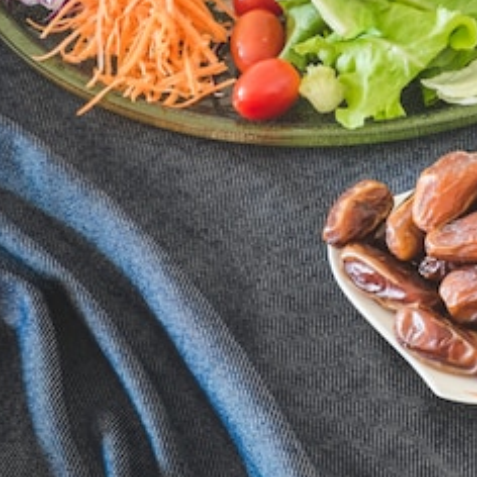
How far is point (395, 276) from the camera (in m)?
0.738
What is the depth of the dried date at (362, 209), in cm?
75.4
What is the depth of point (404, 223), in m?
0.745
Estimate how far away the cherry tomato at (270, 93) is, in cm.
82.8
